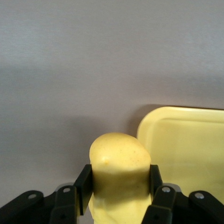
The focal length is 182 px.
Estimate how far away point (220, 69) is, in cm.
23.6
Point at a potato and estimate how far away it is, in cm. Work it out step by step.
Location: (120, 170)
Edges: (93, 178), (149, 178)
Size in pixels = 149 - 93 = 56 px
Real size ≈ 4.4 cm
Depth = focal length · real size / size in pixels = 182 · 4.4 / 56 = 14.3 cm
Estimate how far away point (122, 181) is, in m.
0.13
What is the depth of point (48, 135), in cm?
24.9
